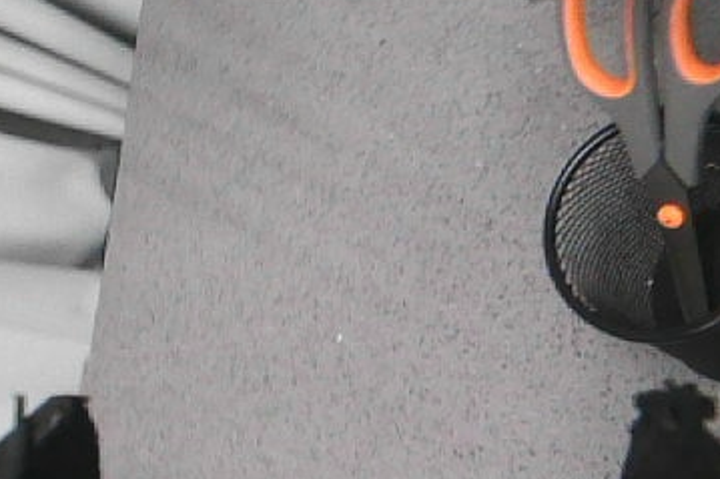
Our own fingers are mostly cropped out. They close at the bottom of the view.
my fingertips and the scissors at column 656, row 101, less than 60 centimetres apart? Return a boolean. True
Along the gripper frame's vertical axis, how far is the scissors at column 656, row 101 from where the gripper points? 2.2 centimetres down
